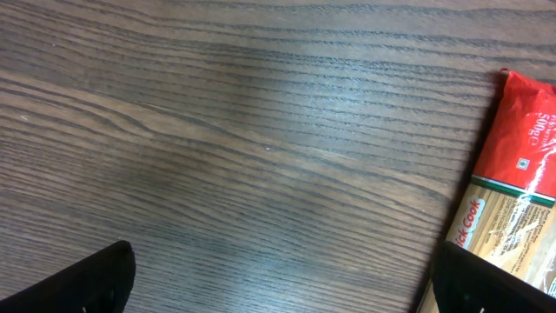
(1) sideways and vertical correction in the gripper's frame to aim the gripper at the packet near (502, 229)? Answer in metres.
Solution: To line the gripper up with the packet near (502, 229) in its own frame, it should move 0.126 m right and 0.032 m down.
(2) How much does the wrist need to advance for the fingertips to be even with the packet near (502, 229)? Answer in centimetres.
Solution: The forward offset of the packet near (502, 229) from the gripper's fingertips along the gripper's axis is 5.2 cm.
